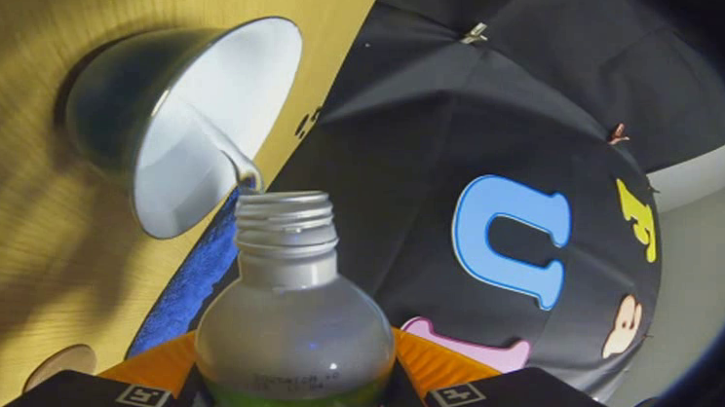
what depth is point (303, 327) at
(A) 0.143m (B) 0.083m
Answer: (B)
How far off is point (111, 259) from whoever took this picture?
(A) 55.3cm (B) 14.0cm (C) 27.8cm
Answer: (B)
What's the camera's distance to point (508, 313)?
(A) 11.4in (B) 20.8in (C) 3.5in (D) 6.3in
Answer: (B)
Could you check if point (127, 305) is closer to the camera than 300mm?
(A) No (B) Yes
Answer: (B)
